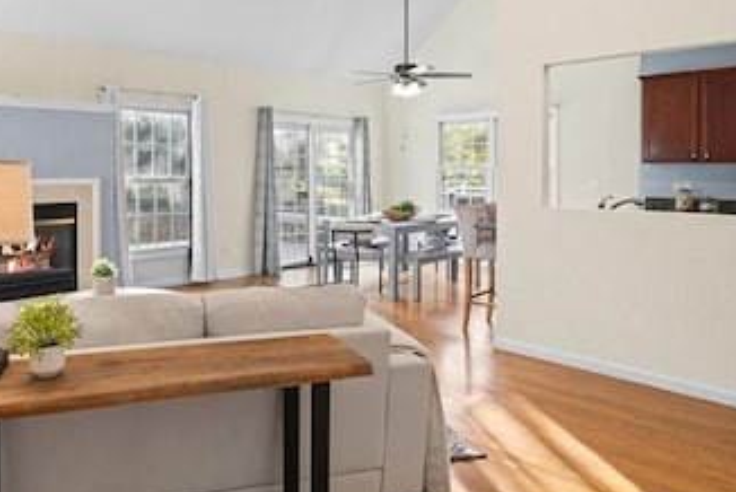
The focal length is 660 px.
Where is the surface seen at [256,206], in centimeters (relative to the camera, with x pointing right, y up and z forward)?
(-134, 48, 765)

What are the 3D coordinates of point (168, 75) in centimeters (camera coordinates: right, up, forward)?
(-211, 180, 659)

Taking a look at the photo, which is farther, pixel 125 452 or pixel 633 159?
pixel 633 159

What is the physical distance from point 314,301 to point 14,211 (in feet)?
3.60

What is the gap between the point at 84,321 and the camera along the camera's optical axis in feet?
6.89

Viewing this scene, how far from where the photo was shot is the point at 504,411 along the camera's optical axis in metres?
3.75

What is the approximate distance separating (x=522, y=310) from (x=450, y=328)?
2.61 ft

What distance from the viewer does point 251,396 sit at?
220 cm

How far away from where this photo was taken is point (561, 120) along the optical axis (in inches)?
281

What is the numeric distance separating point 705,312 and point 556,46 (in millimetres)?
1812

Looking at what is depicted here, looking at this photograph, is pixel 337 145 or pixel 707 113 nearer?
pixel 707 113

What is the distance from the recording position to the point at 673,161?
601 cm

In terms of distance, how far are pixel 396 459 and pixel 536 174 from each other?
2.66 m

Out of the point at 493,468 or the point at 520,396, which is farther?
the point at 520,396

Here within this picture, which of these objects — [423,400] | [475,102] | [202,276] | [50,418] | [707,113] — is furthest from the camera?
[475,102]

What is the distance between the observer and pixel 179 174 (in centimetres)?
697

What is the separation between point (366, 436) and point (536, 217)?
8.68 ft

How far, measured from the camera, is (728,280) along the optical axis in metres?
3.95

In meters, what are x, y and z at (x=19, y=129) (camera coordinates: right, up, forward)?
(-2.94, 0.97, 5.15)

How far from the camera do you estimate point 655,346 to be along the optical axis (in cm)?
424

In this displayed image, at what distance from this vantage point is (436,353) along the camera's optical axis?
478cm

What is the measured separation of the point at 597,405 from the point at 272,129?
4883 mm

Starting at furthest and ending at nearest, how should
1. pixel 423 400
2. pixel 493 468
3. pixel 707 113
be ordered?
pixel 707 113 > pixel 493 468 > pixel 423 400
